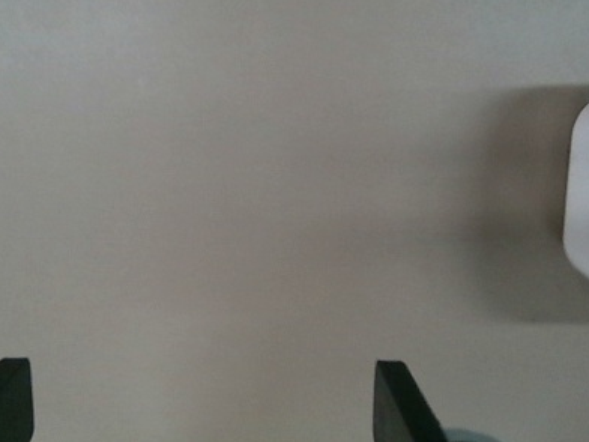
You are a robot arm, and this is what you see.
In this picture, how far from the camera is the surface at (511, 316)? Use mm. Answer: 674 millimeters
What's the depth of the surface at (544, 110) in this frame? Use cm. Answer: 62.2 centimeters
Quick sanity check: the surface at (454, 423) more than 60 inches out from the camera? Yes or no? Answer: no
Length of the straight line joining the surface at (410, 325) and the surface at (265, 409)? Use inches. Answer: 7.5 inches
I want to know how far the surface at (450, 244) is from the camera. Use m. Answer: 0.649 meters
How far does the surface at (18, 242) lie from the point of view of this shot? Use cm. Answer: 61.6 centimeters
